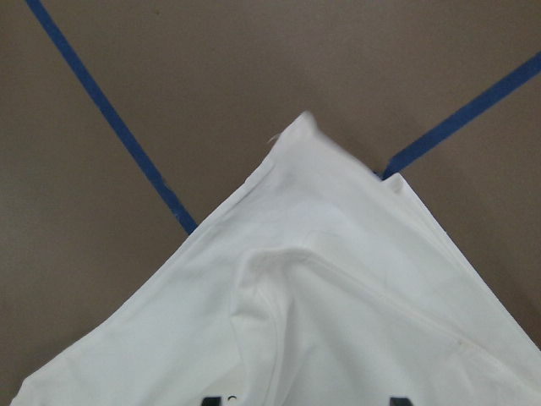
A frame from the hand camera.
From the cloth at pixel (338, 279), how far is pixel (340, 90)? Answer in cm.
12.1cm

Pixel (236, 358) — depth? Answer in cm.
26.3cm

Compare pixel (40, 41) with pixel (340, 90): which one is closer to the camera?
Pixel (340, 90)

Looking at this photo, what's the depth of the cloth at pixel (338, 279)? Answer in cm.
24.6cm

